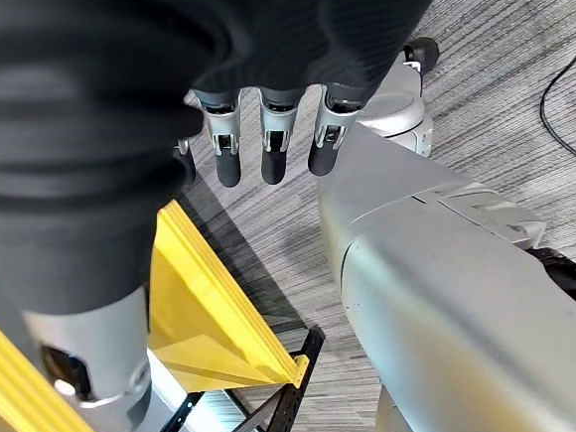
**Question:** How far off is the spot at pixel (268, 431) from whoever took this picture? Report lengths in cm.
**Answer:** roughly 62.1 cm

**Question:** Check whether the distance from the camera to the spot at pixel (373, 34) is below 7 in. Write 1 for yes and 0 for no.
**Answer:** 1

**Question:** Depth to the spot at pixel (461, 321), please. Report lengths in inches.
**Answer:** roughly 5.8 in

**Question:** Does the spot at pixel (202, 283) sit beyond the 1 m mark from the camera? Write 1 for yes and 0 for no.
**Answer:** 0

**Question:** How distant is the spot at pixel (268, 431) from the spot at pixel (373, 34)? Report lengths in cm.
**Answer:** roughly 73.1 cm

